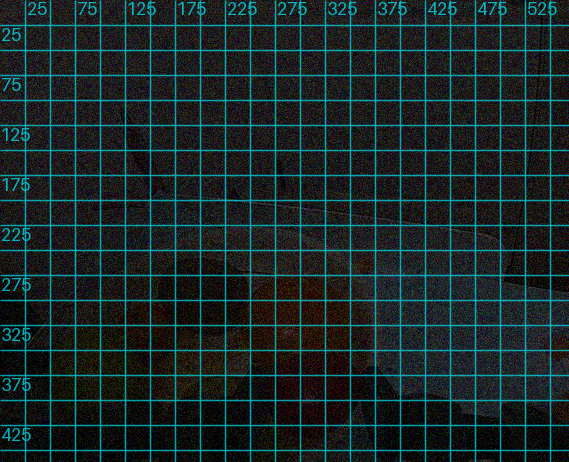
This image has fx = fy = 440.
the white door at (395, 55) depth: 1.05 m
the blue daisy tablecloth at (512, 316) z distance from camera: 0.25 m
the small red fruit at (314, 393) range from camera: 0.12 m
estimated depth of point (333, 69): 1.14 m
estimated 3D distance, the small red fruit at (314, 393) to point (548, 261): 1.34 m
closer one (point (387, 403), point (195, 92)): point (387, 403)
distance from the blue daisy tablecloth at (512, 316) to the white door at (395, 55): 0.95 m
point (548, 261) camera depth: 1.20 m
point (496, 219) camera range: 1.21 m
